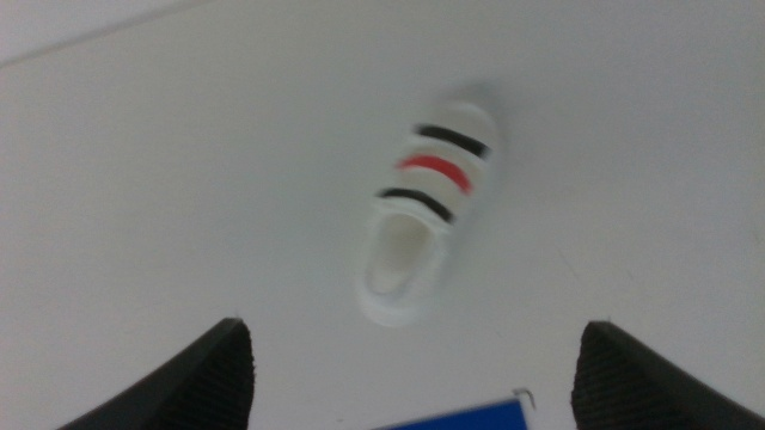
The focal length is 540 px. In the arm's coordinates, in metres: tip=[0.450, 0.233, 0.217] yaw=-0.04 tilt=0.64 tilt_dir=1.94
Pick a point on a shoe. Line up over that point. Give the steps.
Shoe: pixel (421, 229)
Spot straight below the gripper: (491, 348)
Error right in the picture ≈ -0.032 m
Error up in the picture ≈ 0.062 m
Picture right, in the arm's axes = (cos(yaw), sin(yaw)) = (cos(-0.04), sin(-0.04)) = (0.999, -0.040)
Picture up, in the arm's axes = (-sin(yaw), cos(yaw)) = (0.040, 0.999)
Move = error right × picture right + error up × picture up = -0.032 × (0.999, -0.040) + 0.062 × (0.040, 0.999) = (-0.029, 0.063) m
Target = tip + move = (0.450, 0.233) + (-0.029, 0.063) = (0.421, 0.296) m
Distance to move = √((-0.029)² + 0.063²) = 0.069 m
Lined up already (within 0.02 m)? 0.069 ≥ 0.02, so no
